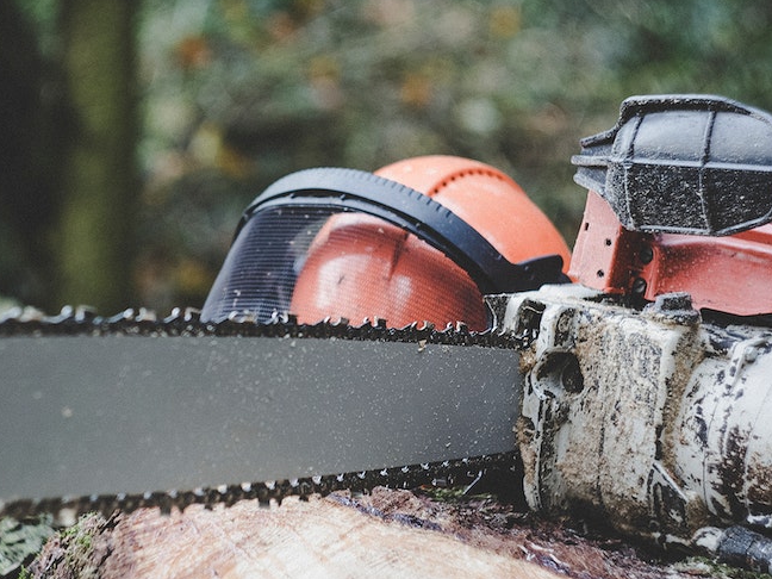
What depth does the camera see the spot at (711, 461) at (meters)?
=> 0.686 meters
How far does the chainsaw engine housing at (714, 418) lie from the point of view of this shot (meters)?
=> 0.684 meters
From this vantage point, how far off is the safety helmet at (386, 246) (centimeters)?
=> 83.2 centimeters
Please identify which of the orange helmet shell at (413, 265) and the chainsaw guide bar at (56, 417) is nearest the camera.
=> the chainsaw guide bar
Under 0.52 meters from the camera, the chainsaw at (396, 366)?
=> no
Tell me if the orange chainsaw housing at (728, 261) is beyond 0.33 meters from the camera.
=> yes
